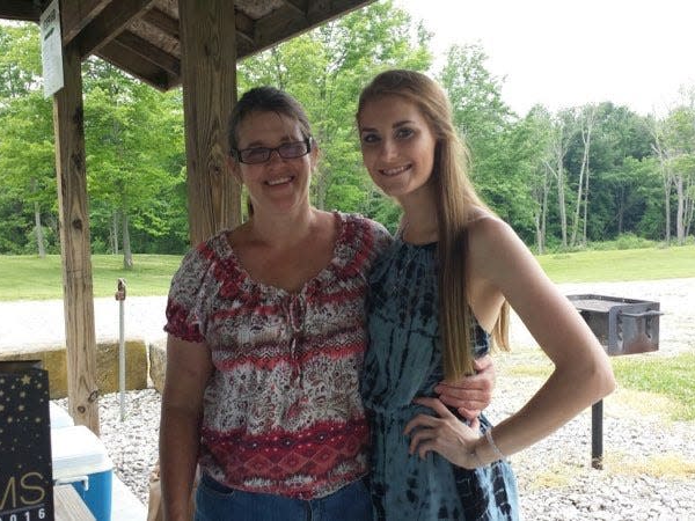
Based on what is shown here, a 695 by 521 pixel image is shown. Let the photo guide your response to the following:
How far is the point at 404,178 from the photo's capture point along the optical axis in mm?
1305

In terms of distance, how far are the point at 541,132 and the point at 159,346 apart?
9.53m

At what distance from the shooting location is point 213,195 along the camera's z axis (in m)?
1.92

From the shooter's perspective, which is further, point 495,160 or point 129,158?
point 129,158

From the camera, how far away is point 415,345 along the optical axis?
127 centimetres

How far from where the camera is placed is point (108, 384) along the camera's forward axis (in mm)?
6126

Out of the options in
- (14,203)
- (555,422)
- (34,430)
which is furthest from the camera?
(14,203)

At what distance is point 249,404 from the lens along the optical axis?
1257mm

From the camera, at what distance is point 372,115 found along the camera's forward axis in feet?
4.33

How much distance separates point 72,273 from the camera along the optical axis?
11.8ft

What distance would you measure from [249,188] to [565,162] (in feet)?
40.8

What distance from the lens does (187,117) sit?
1.95 m

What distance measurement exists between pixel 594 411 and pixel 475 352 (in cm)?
397

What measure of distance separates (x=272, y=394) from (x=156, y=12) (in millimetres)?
2245

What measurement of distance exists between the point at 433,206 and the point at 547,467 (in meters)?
4.19

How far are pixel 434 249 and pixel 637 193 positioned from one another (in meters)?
10.2

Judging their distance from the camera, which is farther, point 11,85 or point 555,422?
point 11,85

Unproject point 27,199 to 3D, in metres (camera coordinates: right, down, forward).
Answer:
(-7.58, -1.44, 17.27)

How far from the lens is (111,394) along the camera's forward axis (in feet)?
20.4

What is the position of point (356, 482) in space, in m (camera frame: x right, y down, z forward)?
(0.02, 0.39, 1.29)

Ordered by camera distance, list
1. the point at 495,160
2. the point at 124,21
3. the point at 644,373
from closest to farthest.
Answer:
the point at 124,21, the point at 644,373, the point at 495,160

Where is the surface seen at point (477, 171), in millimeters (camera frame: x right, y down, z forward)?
(2195, -1493, 12327)

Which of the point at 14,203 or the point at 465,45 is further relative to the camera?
the point at 14,203
